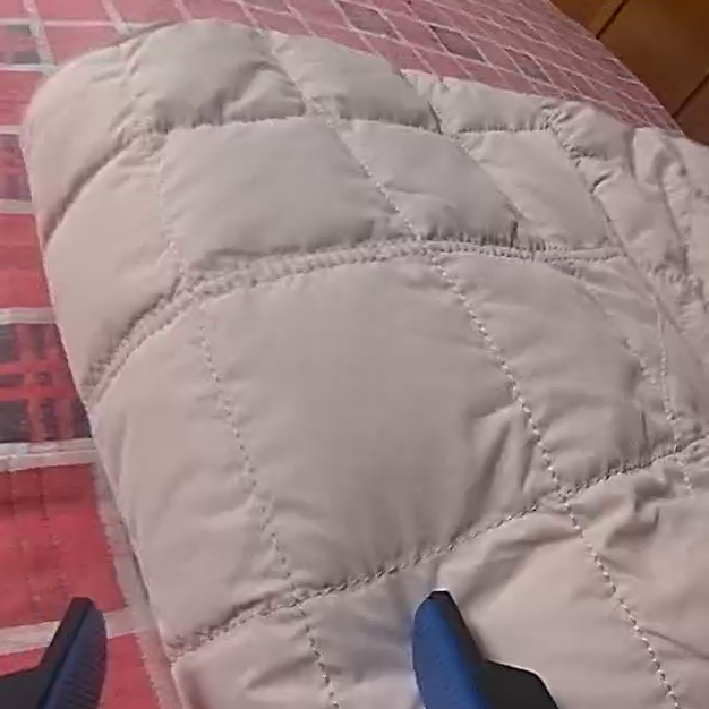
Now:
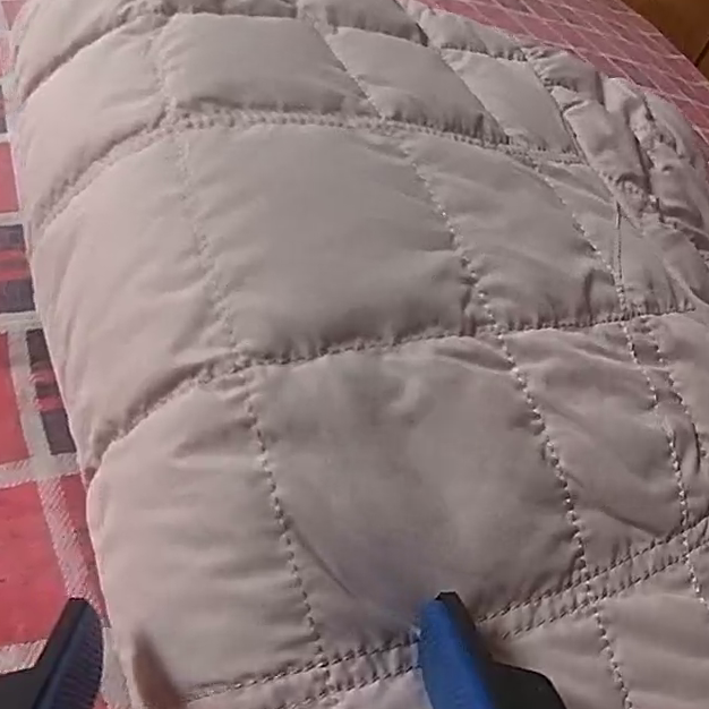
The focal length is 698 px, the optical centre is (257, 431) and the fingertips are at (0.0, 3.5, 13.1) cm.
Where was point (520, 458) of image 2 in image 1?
[598, 628]
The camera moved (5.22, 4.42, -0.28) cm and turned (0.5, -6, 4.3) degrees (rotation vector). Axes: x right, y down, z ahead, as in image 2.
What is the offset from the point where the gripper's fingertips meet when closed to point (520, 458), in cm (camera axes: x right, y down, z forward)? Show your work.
In image 1: (598, 628)
Lens distortion: too large to triangulate
Depth by eye ≈ 13.2 cm
Right of the camera ≈ 5.2 cm
Down from the camera ≈ 0.5 cm
From the fingertips = (right, down, depth) − fingertips = (5.2, 0.5, 13.2) − (0.0, 3.5, 13.1) = (5.2, -3.0, 0.1) cm
Between the fingers? no
